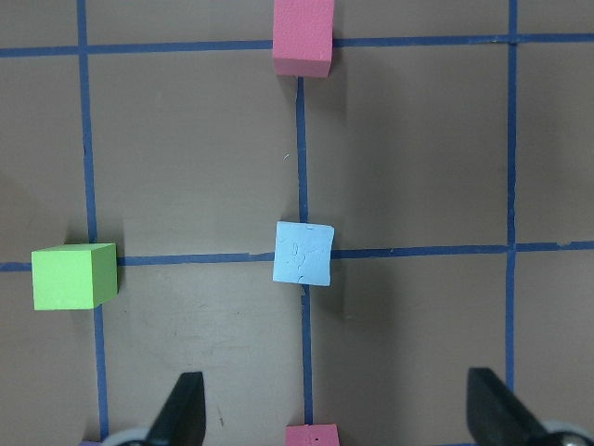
<question>Check whether the block located at <75, 276> lies right of the TCP.</question>
<answer>No.</answer>
<question>How much more forward travel do the fingers need to be level with the block located at <75, 276>? In centimeters, please. No need to be exact. Leave out the unit.</question>
<answer>29</answer>
